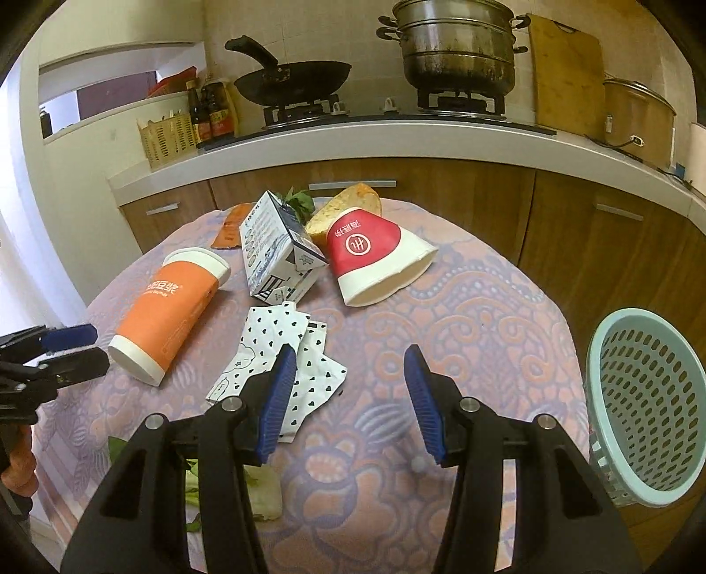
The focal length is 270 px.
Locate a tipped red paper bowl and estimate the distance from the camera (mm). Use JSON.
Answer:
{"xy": [375, 260], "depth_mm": 211}

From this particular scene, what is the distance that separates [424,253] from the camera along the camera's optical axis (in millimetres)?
217

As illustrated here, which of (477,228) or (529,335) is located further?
(477,228)

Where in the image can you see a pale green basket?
[644, 398]

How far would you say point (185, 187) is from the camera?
47.5 cm

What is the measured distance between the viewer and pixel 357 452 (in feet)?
0.422

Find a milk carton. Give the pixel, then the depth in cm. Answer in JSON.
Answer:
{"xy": [278, 251], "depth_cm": 18.6}

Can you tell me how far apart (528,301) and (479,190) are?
0.807 ft

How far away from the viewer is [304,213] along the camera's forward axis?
319 mm

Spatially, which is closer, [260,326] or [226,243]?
[260,326]

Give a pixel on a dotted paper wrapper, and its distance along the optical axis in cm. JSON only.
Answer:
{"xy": [273, 327], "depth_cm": 17.7}

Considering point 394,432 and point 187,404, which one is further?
point 187,404

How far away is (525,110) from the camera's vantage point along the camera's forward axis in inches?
24.86

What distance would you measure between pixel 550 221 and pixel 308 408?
1.495ft

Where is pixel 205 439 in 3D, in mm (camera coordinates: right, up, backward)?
(-40, -42, -59)

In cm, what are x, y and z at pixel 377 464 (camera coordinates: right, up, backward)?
(1.4, -9.4, -12.1)

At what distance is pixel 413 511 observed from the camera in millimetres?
98

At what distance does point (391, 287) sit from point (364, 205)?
9.9 centimetres

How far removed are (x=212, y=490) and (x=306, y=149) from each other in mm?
426

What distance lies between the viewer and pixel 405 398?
150 mm

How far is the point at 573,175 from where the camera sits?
290mm

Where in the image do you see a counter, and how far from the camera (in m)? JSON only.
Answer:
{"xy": [397, 141], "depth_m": 0.344}
